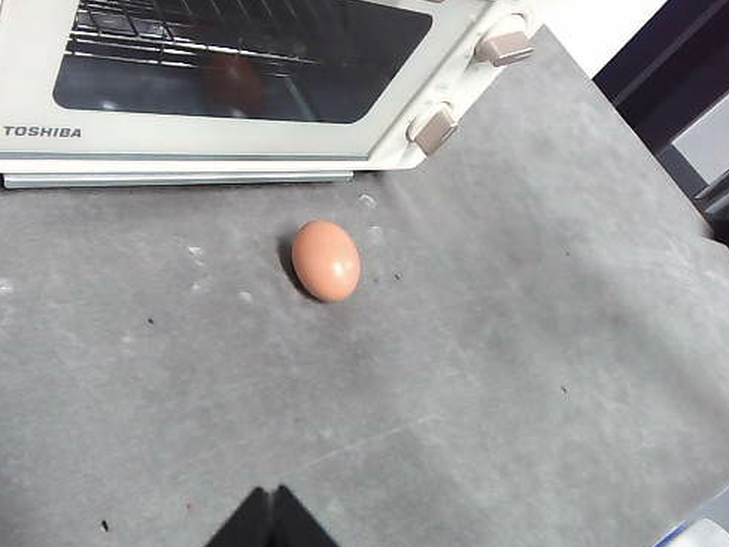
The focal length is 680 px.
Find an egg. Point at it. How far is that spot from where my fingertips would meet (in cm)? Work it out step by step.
Where the fingertips would meet: pixel (277, 504), depth ≈ 12.3 cm
Egg: pixel (325, 258), depth ≈ 44.8 cm
Ahead = object depth - fingertip depth = 44.8 - 12.3 = 32.5 cm
Right of the fingertips ≈ 3.4 cm
Down from the fingertips ≈ -8.5 cm
Total distance = sqrt(ahead^2 + right^2 + down^2) = sqrt(32.5^2 + 3.4^2 + (-8.5)^2) = 33.8 cm
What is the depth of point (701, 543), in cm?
52.7
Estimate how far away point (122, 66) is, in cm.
33.9
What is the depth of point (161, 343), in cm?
38.7
